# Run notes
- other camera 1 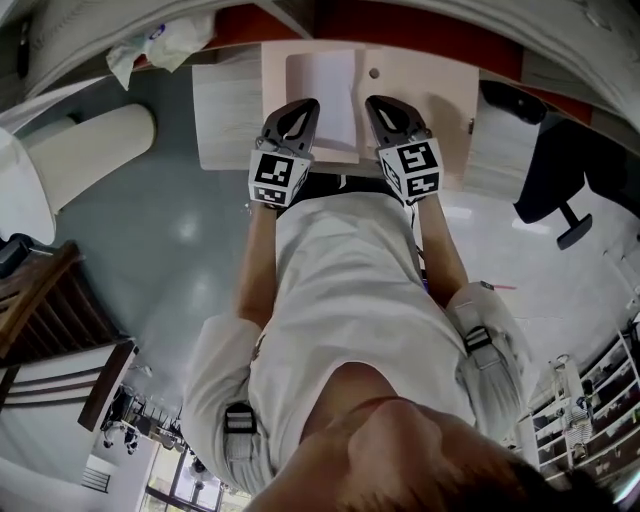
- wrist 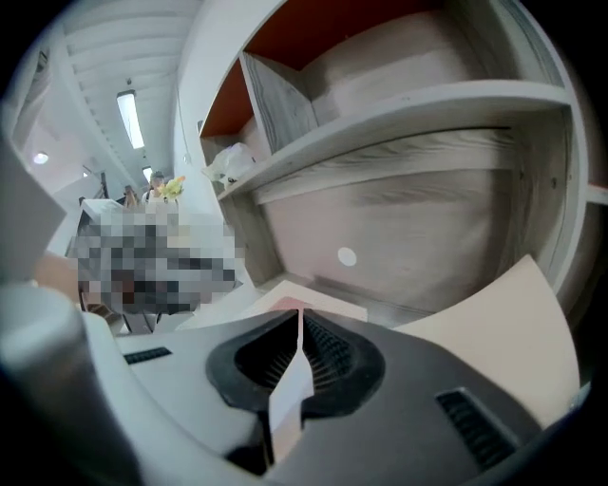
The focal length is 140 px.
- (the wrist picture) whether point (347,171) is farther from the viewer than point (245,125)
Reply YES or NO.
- NO.
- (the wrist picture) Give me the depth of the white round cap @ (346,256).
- 13.0 inches.
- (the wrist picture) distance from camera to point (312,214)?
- 13.6 inches.
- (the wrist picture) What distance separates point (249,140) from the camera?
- 15.0 inches.
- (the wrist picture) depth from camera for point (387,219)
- 9.1 inches.
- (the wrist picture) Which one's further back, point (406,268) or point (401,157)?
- Point (406,268).
